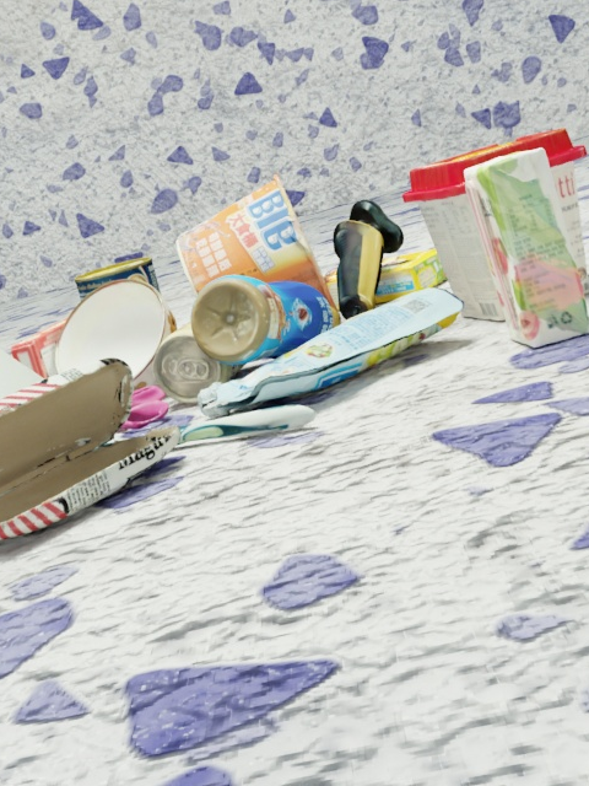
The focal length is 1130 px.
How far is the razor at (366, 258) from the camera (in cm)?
105.0
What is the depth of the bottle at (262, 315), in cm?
89.4
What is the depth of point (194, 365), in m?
0.884
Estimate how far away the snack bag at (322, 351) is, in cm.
79.7
